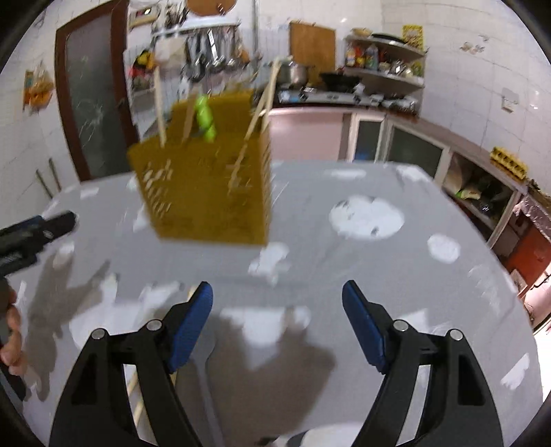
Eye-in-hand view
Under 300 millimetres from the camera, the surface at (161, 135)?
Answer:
Yes.
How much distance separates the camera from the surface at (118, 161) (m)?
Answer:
About 1.274 metres.
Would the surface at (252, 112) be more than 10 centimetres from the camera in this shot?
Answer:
Yes.
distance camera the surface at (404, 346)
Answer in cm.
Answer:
About 5.7 centimetres.
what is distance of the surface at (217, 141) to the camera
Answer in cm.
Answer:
About 17.3 centimetres.
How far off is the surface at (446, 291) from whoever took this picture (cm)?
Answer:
About 17.7 centimetres.
